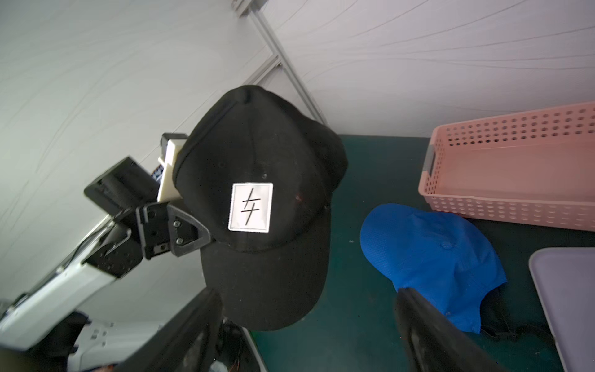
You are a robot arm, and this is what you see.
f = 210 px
From the viewpoint of this shot, is the spot at pixel (455, 237) under 20 cm away?

no

Report the depth difference of the spot at pixel (488, 55) with respect to the spot at pixel (469, 245).

~9.4 cm

distance the spot at pixel (60, 306) and the spot at pixel (488, 55)

~87.5 cm

The spot at pixel (67, 275) — depth?

~30.9 cm

